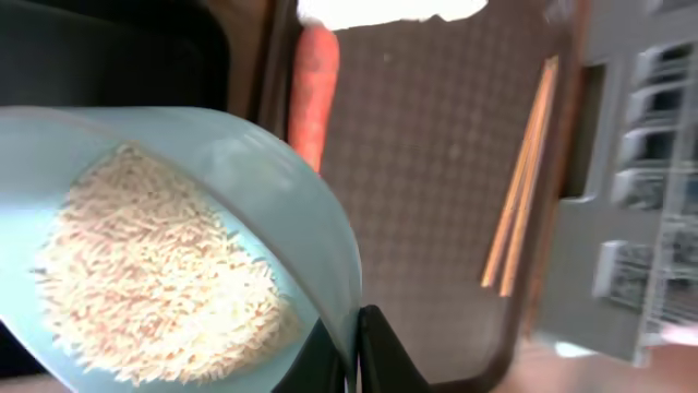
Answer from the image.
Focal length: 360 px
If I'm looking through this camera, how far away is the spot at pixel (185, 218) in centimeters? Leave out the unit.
11
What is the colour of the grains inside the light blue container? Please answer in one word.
Beige.
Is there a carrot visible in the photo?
Yes, a carrot is visible in the photo.
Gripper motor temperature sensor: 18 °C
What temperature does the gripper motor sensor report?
The gripper motor sensor reports a temperature of 18 °C.
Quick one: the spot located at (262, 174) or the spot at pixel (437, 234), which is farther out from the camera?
spot at pixel (437, 234)
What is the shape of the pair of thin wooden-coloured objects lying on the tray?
They are long, straight and slender, like sticks.
